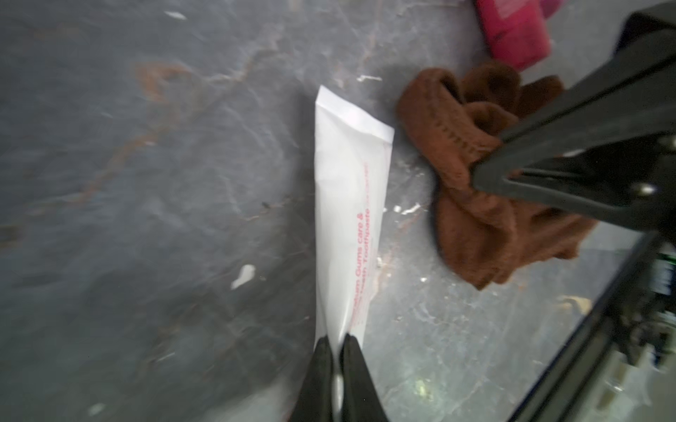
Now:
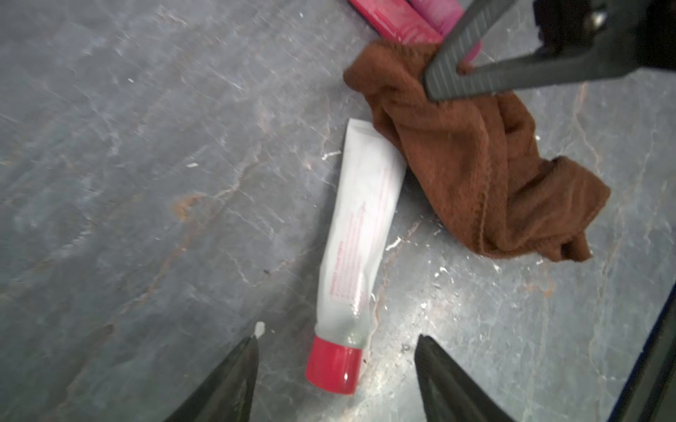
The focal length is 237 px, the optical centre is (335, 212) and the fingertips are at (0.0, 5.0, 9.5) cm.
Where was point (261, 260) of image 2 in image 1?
[261, 188]
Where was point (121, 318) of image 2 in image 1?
[34, 221]
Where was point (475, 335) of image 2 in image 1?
[458, 315]
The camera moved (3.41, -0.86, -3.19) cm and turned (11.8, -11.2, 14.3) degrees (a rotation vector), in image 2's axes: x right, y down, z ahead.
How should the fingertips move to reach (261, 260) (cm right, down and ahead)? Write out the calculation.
In image 1: (261, 188)
Lens distortion: small
Without the rotation = (261, 188) rotated by (-11.8, 11.2, -14.3) degrees = (311, 249)
Shift in x = 311 - 261 = 50 px
Pixels from centre = 311 - 335 = -24 px
Depth = (focal length * move right - pixels from centre * move ahead) / shift = (237 * 3.41 - (-24) * (-3.19)) / 50 = (808.17 - 76.56) / 50 = 731.61 / 50 = 14.6 cm
Right of the camera ≈ -4.6 cm
Down from the camera ≈ 2.7 cm
From the fingertips = (right, down, depth) - fingertips = (-4.6, 2.7, 14.6) - (0.0, 5.0, 9.5) = (-4.6, -2.3, 5.1) cm
Between the fingers? no
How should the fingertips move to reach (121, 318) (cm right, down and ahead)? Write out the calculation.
In image 1: (34, 221)
Lens distortion: small
Without the rotation = (34, 221) rotated by (-11.8, 11.2, -14.3) degrees = (135, 324)
Shift in x = 135 - 121 = 14 px
Pixels from centre = 135 - 335 = -200 px
Depth = (focal length * move right - pixels from centre * move ahead) / shift = (237 * 3.41 - (-200) * (-3.19)) / 14 = (808.17 - 638) / 14 = 170.17 / 14 = 12.2 cm
Right of the camera ≈ -11.1 cm
Down from the camera ≈ 5.1 cm
From the fingertips = (right, down, depth) - fingertips = (-11.1, 5.1, 12.2) - (0.0, 5.0, 9.5) = (-11.1, 0.1, 2.7) cm
Between the fingers? no
